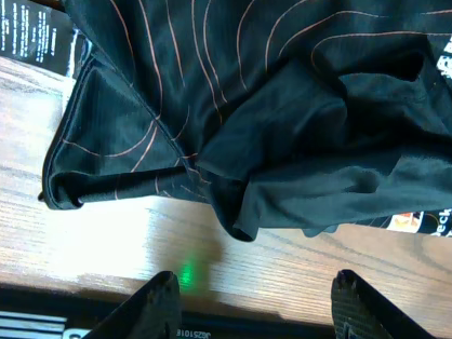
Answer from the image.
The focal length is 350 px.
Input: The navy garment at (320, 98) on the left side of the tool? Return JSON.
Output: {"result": false}
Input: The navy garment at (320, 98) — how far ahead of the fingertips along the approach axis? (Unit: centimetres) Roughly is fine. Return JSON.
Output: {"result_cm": 9}
